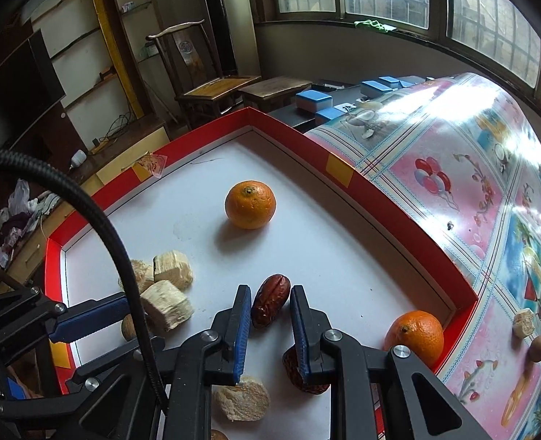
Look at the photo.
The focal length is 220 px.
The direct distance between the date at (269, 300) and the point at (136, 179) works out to 17 centimetres.
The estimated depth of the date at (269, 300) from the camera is 11 centimetres.
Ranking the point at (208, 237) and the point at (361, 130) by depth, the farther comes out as the point at (361, 130).
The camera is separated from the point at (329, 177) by 17 centimetres.
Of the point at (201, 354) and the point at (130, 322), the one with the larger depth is the point at (130, 322).
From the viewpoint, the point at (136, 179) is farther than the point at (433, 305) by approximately 8 centimetres.
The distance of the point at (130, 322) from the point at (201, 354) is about 7 centimetres.
